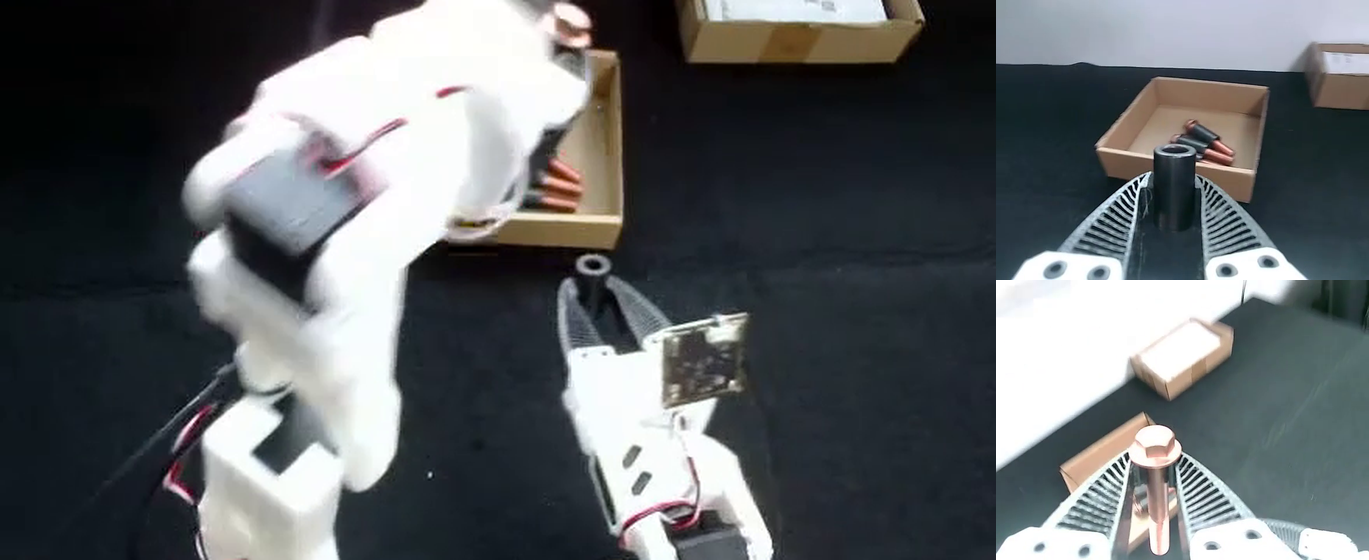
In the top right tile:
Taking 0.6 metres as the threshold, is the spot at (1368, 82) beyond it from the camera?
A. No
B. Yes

A

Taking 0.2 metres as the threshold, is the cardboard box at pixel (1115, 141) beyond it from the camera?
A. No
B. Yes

B

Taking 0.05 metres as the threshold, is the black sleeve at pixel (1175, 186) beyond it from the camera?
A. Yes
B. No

A

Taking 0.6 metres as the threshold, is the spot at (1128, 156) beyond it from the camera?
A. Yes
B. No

B

